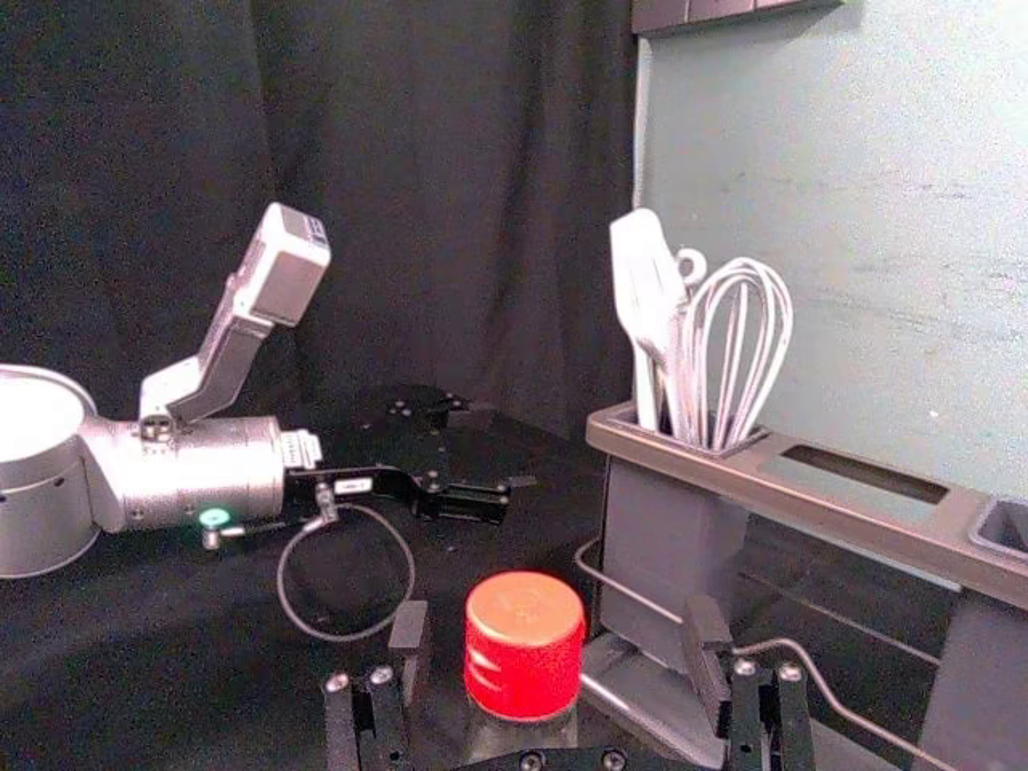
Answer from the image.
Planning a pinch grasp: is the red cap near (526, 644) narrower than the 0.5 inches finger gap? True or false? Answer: False.
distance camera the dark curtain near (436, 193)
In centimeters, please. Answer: 81.8
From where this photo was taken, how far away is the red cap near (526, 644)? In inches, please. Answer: 5.7
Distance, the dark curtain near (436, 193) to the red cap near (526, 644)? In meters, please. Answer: 0.749
